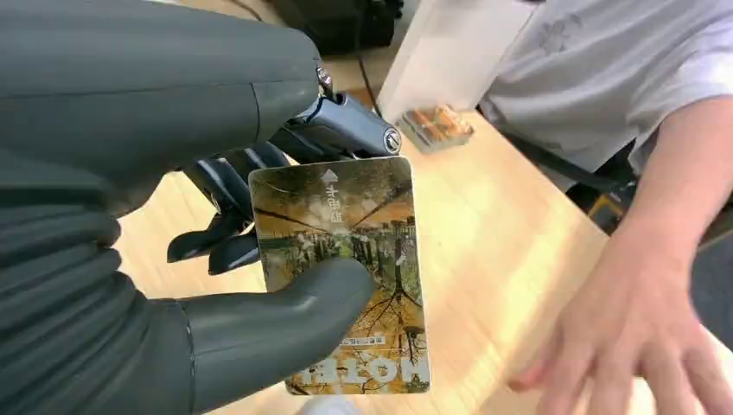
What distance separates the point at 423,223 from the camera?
12.94 inches

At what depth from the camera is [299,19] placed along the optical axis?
40.7 cm

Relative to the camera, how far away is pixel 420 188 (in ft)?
1.16

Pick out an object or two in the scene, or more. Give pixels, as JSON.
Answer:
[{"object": "card", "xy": [350, 237]}]

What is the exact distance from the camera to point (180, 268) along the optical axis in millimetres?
232
